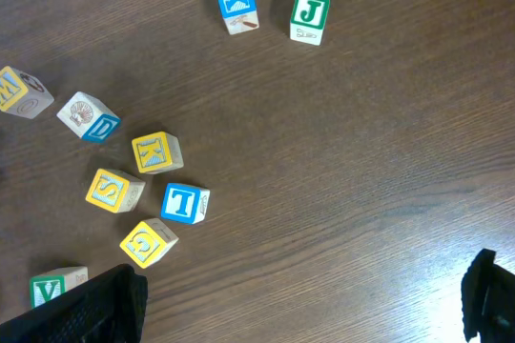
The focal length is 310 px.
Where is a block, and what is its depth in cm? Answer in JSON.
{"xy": [91, 119], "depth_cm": 26.9}
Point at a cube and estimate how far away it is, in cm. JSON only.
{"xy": [115, 189], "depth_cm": 26.6}
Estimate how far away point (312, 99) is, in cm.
30.0
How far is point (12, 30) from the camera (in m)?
0.306
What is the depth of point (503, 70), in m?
0.301
